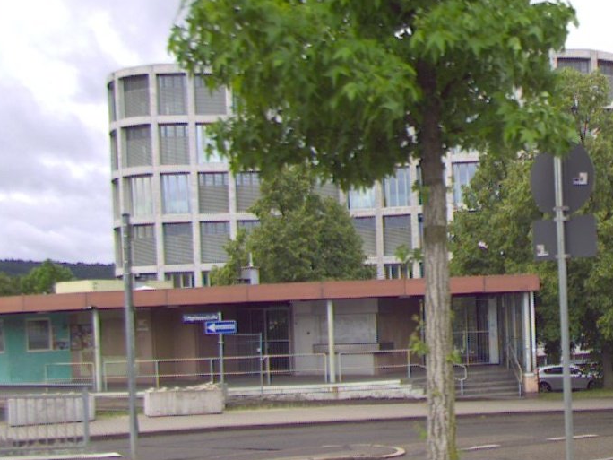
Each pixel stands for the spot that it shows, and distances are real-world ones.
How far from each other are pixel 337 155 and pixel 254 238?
110 feet

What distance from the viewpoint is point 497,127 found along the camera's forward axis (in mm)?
5014

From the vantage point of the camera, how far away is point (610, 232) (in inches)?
1152

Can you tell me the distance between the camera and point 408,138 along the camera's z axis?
238 inches

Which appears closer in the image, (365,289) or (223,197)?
(365,289)

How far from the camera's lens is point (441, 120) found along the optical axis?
19.2ft

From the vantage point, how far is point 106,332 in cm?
3288

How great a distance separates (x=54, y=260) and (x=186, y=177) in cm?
1477

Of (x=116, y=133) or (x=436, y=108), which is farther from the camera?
(x=116, y=133)

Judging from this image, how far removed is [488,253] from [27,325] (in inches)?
749

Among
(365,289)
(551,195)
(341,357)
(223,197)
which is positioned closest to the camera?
(551,195)

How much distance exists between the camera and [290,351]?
104 feet

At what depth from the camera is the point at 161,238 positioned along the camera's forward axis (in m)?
70.3

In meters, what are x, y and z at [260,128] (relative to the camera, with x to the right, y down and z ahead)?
(-0.28, -0.63, 6.04)

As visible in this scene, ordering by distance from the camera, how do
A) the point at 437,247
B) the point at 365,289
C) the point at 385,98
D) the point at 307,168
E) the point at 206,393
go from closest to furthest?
the point at 385,98, the point at 437,247, the point at 307,168, the point at 206,393, the point at 365,289

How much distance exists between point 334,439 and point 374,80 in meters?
11.8

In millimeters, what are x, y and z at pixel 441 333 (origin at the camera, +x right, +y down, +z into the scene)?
(863, 632, 5606)

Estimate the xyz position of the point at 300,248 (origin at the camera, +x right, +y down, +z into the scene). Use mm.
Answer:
(-154, 817, 39079)

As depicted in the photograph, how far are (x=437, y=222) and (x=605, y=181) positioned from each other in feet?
81.9

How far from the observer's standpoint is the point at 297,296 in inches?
1240

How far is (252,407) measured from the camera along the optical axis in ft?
73.5

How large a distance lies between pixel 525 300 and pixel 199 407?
430 inches

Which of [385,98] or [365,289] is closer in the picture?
[385,98]
